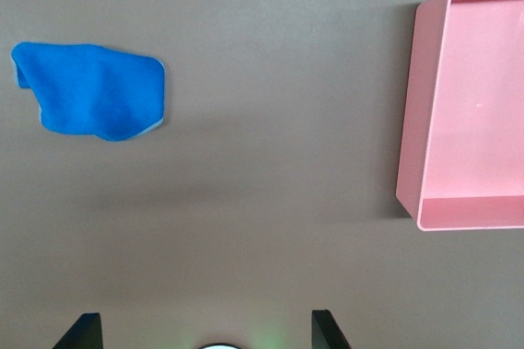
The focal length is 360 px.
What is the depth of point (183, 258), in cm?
64.7
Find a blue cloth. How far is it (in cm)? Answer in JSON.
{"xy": [102, 92], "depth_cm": 52.9}
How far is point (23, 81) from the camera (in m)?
0.542
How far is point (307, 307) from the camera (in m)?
0.676
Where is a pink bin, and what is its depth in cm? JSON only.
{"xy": [462, 152], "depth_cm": 56.5}
